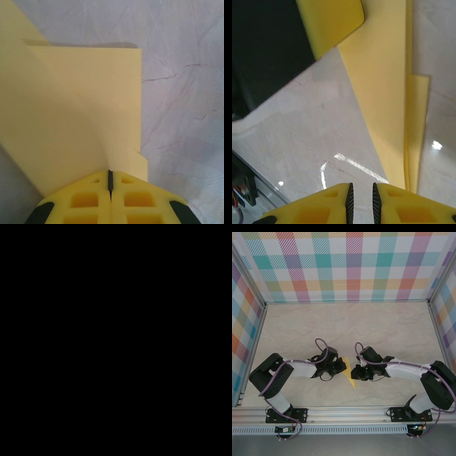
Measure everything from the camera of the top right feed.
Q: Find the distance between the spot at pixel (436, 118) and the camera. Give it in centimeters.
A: 10.0 centimeters
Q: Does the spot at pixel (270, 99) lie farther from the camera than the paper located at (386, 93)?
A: Yes
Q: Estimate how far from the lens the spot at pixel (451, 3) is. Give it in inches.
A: 3.2 inches
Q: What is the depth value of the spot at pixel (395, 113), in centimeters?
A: 11.5 centimeters
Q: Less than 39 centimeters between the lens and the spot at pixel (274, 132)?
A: Yes
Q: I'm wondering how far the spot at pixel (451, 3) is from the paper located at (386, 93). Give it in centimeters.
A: 5.2 centimeters
